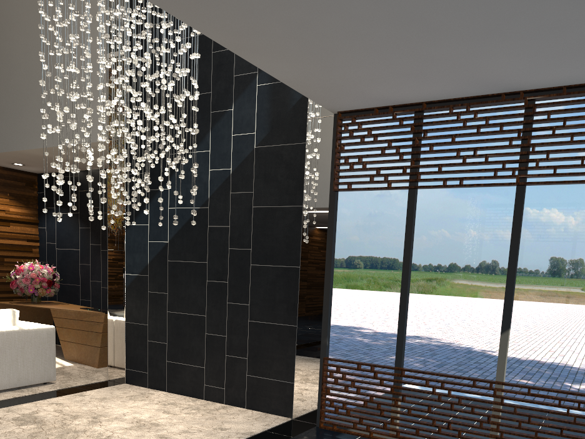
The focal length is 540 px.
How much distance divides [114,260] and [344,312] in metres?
3.03

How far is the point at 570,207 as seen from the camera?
13.1ft

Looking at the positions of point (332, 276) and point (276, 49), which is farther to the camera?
point (332, 276)

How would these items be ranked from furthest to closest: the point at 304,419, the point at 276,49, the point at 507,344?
the point at 304,419 → the point at 507,344 → the point at 276,49

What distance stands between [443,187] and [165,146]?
309 cm

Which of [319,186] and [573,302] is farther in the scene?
[319,186]

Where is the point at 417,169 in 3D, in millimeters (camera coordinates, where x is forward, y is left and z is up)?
(4588, -1015, 390)

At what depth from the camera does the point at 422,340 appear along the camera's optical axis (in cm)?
442

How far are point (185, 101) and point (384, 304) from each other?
3001 millimetres

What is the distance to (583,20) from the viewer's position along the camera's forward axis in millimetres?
3111

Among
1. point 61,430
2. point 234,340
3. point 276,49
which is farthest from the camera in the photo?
point 234,340

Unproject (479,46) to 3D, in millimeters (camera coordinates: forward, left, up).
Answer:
(3499, -1101, 982)

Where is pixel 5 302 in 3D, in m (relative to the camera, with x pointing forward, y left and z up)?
(8.14, 4.35, -1.23)

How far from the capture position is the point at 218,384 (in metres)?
5.48

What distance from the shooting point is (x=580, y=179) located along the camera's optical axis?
4.00 metres

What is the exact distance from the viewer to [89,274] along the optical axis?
8540mm

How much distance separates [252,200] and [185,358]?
1.86 meters

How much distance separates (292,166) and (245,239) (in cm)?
84

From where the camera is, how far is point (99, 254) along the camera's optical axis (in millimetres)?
8449

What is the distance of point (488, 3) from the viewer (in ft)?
9.83

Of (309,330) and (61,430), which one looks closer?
(61,430)

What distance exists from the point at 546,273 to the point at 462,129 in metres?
1.27

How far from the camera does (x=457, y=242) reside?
438 cm
